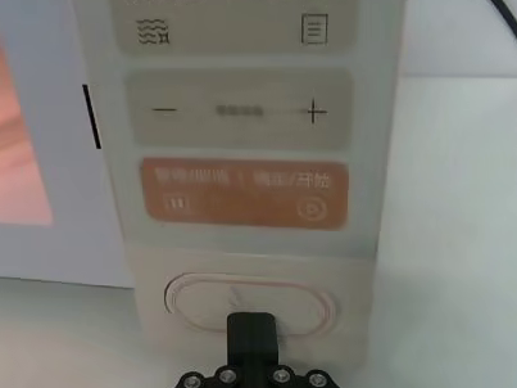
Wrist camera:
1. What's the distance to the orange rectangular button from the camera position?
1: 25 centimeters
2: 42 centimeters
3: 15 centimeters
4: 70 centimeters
3
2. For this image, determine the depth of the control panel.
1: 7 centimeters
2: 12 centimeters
2
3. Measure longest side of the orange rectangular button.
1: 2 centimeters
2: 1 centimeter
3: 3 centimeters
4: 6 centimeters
4
